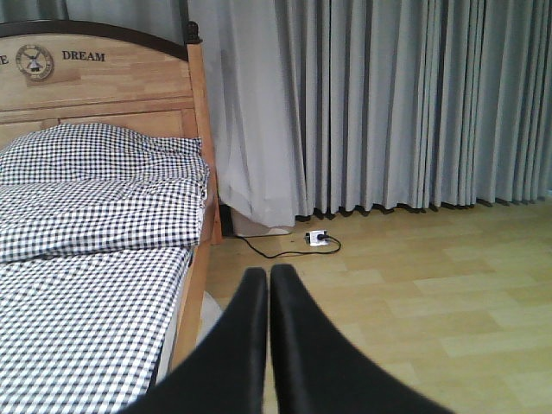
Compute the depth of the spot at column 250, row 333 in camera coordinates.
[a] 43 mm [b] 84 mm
b
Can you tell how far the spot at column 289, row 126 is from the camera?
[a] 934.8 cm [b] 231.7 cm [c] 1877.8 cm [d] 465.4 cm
b
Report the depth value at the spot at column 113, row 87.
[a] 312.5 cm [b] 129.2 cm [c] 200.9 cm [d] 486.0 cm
c
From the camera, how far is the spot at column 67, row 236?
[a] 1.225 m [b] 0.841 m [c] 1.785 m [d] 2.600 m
a
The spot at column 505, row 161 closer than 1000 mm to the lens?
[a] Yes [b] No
b
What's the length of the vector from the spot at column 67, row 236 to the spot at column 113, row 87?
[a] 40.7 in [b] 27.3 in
a
